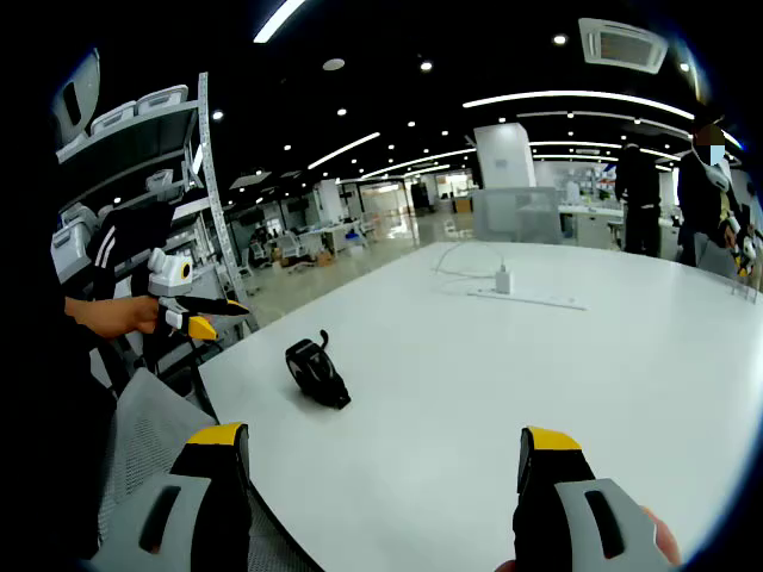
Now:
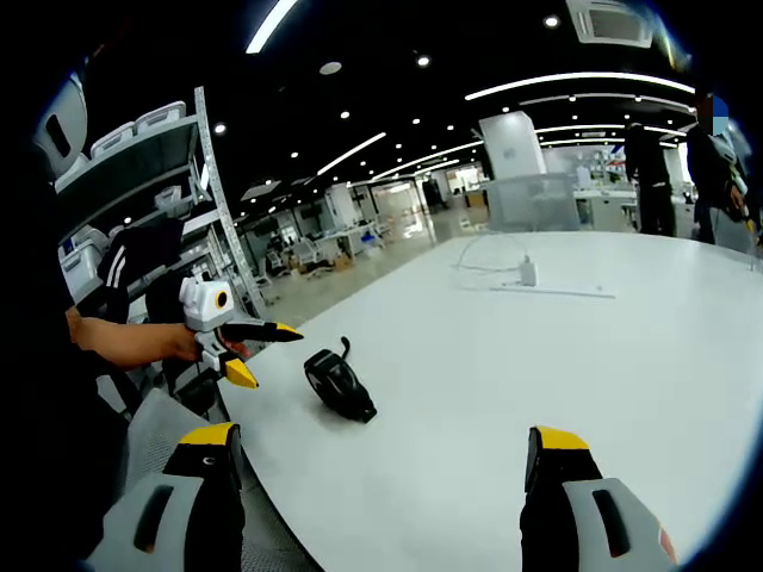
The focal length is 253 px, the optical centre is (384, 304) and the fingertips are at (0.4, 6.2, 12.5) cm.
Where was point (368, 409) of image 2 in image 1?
[343, 397]
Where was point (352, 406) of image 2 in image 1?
[328, 393]
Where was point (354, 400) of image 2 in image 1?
[330, 388]
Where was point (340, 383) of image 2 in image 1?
[318, 370]
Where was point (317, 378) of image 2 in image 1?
[298, 365]
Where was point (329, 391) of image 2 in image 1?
[308, 378]
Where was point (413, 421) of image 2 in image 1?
[385, 411]
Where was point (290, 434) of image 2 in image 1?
[267, 415]
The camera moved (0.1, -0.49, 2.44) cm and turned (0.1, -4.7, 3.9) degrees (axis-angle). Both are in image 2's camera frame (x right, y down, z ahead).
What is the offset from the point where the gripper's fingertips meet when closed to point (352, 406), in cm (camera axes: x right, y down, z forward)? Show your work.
In image 1: (328, 393)
Lens distortion: too large to triangulate
Depth by eye ~ 30.1 cm
Right of the camera ~ -4.0 cm
Down from the camera ~ 13.0 cm
Offset = (right, down, depth) - fingertips = (-4.0, 13.0, 30.1) - (0.4, 6.2, 12.5) = (-4.4, 6.8, 17.6) cm
Between the fingers? no
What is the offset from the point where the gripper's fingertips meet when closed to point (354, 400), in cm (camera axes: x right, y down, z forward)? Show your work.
In image 1: (330, 388)
Lens distortion: too large to triangulate
Depth by eye ~ 30.1 cm
Right of the camera ~ -3.7 cm
Down from the camera ~ 12.1 cm
Offset = (right, down, depth) - fingertips = (-3.7, 12.1, 30.1) - (0.4, 6.2, 12.5) = (-4.1, 5.9, 17.6) cm
Between the fingers? no
